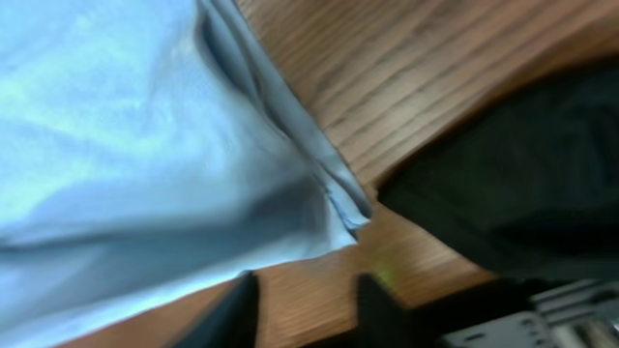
**So, are my fingers currently left of the fabric at (179, 185)?**
No

**Should the robot shift its gripper right or left to make more space between the gripper and the black garment at (508, 188)?**
left

